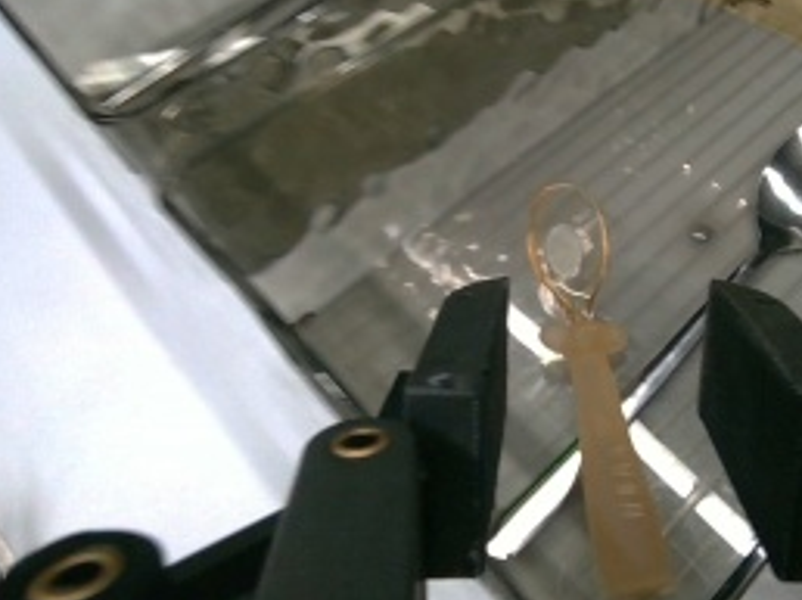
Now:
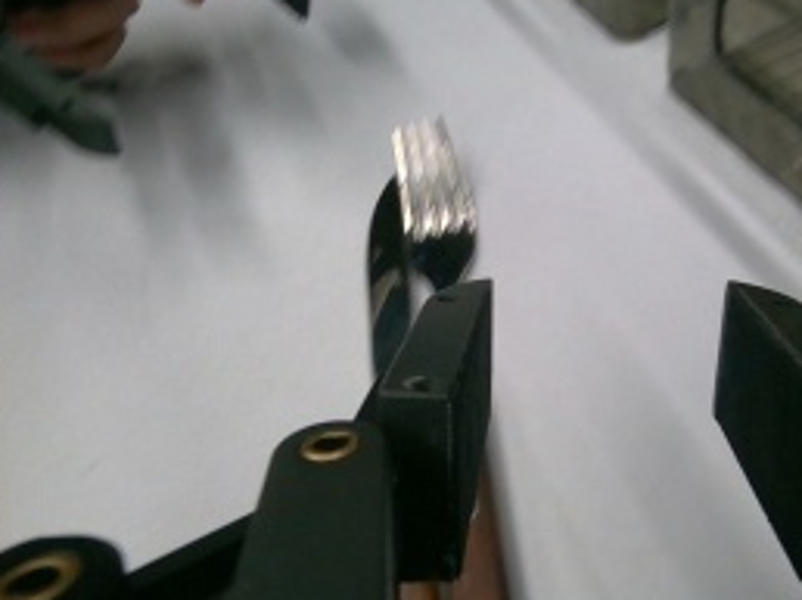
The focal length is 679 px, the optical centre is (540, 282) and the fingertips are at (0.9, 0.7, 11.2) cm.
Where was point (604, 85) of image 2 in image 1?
[212, 343]
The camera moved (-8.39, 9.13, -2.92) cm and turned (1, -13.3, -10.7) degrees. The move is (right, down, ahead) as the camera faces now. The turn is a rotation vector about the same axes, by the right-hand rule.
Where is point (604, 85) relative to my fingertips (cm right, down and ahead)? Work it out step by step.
Same point in image 1: (212, 343)
Lens distortion: small
Corrected for the turn = (212, 343) rotated by (-1, 13.3, 10.7) degrees = (383, 306)
Disparity in x = 383 - 604 = -221 px
Pixels from centre = 383 - 540 = -157 px
Depth = (focal length * move right - pixels from centre * move ahead) / disparity = (679 * (-8.39) - (-157) * (-2.92)) / (-221) = (-5696.81 - 458.44) / (-221) = -6155.25 / (-221) = 27.9 cm
Right of the camera = (x - centre x) * depth / focal length = (604 - 540) * 27.9 / 679 = 2.6 cm
Down from the camera = (y - centre y) * depth / focal length = (85 - 282) * 27.9 / 679 = -8.1 cm
From the fingertips = (right, down, depth) - fingertips = (2.6, -8.1, 27.9) - (0.9, 0.7, 11.2) = (1.7, -8.8, 16.7) cm
Between the fingers? no
